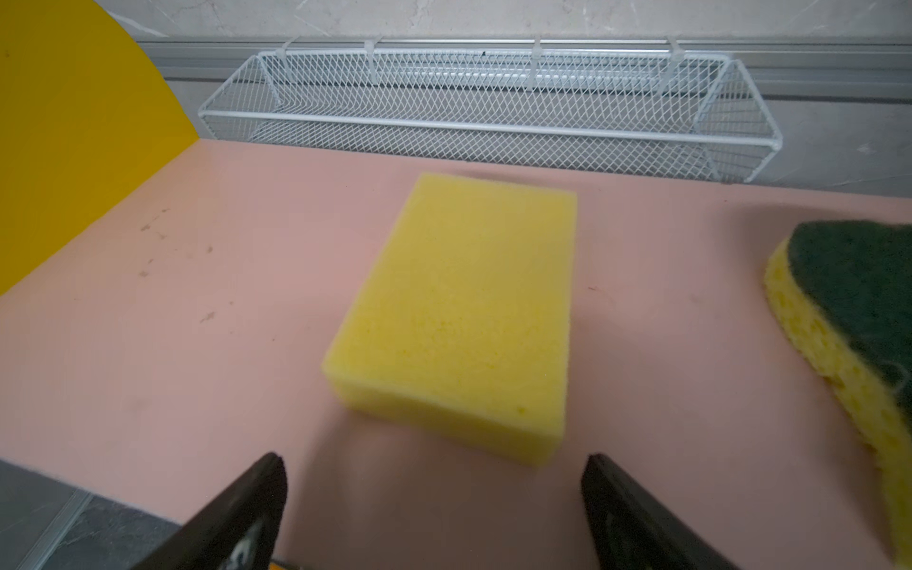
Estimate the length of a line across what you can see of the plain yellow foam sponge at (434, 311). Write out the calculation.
Physical span ≈ 6.8 cm
Endpoints: (355, 300), (569, 330)
Span in the image = √((569 - 355)² + (330 - 300)²) = 216 px
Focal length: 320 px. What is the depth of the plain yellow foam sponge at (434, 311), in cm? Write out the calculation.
Depth = focal length · physical span / span in the image = 320 · 6.8 / 216 = 10.1 cm
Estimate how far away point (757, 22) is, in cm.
24.4
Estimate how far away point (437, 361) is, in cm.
9.1
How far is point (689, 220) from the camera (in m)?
0.160
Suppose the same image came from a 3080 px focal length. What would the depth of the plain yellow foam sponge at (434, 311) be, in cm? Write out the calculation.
Depth = focal length · physical span / span in the image = 3080 · 6.8 / 216 = 97.0 cm
